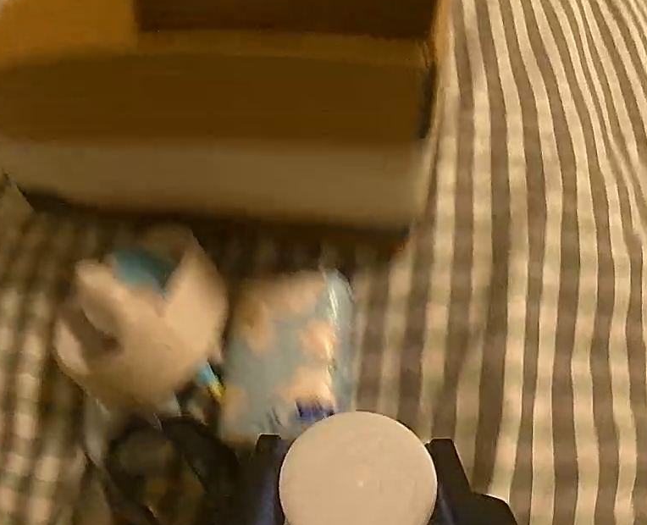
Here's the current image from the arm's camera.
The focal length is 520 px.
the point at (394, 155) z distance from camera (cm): 19
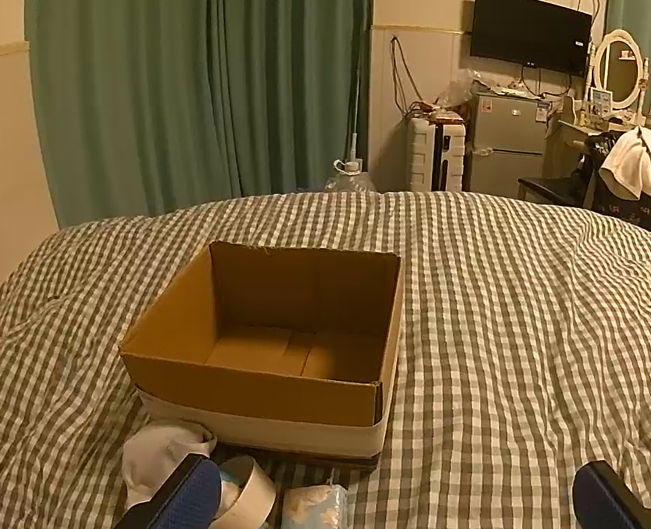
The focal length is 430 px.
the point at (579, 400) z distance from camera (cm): 37
